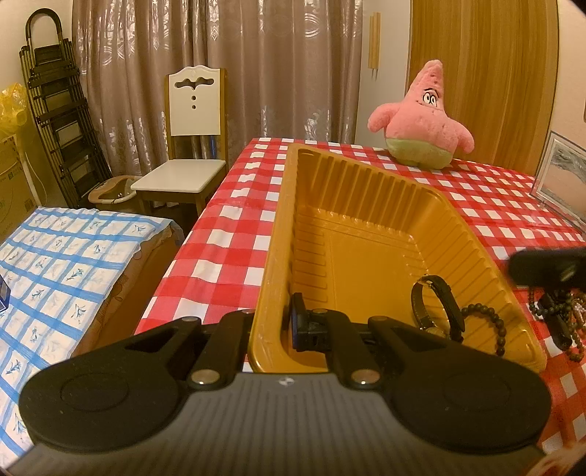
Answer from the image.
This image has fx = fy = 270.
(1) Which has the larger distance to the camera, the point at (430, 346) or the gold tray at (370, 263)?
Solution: The gold tray at (370, 263)
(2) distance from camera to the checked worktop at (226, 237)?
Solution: 0.314 m
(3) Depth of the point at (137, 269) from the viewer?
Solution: 0.708 m
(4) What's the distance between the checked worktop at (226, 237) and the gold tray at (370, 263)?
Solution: 0.163 m
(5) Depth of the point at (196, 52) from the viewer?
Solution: 1.176 m
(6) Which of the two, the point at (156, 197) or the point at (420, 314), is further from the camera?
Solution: The point at (156, 197)
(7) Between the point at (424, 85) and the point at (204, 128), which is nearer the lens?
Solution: The point at (424, 85)
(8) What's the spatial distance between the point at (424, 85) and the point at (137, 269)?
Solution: 0.873 m
